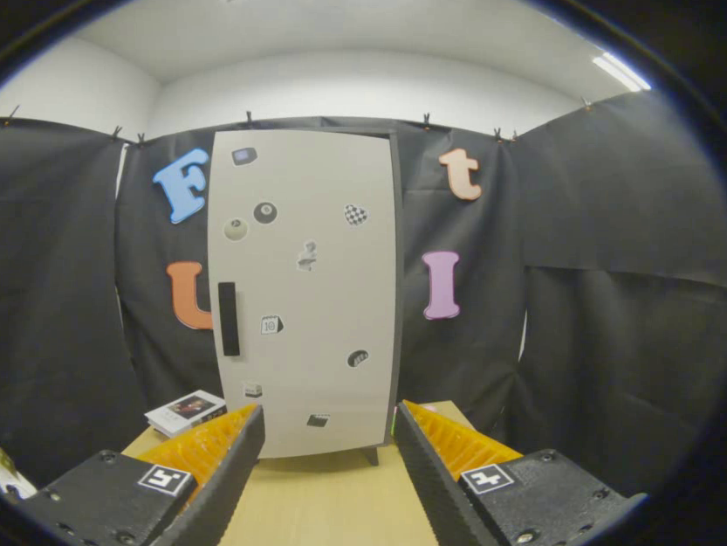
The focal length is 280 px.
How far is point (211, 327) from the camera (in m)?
1.034
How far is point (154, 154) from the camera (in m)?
0.983
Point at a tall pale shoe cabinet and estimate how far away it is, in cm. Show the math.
Pixel: (306, 294)
Edge pixels: (210, 295), (395, 292)
Size in the image = √((395 − 210)² + (295 − 292)²) = 185 px
Physical size ≈ 36.1 cm
Distance = focal length × physical size ÷ size in the image = 280 × 36.1 ÷ 185 = 54.6 cm
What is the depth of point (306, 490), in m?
0.551
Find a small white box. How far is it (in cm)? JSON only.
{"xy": [186, 411], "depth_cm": 74.3}
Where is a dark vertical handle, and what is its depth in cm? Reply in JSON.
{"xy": [229, 320], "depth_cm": 50.7}
